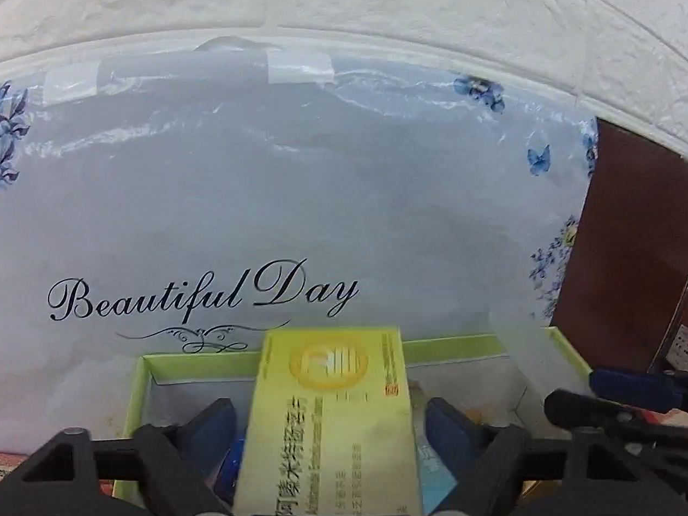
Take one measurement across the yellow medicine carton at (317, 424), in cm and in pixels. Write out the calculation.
Physical size ~ 5.5 cm
Endpoints: (248, 426), (412, 422)
Apparent size = sqrt((412 - 248)**2 + (426 - 422)**2) = 164 px
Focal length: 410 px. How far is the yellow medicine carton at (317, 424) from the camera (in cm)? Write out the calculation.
Distance from the camera = focal length * physical size / apparent size = 410 * 5.5 / 164 = 13.8 cm
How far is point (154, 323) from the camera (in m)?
0.21
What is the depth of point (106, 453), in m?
0.08
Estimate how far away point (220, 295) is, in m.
0.20
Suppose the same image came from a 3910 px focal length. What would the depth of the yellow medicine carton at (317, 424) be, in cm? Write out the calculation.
Distance from the camera = focal length * physical size / apparent size = 3910 * 5.5 / 164 = 131.1 cm
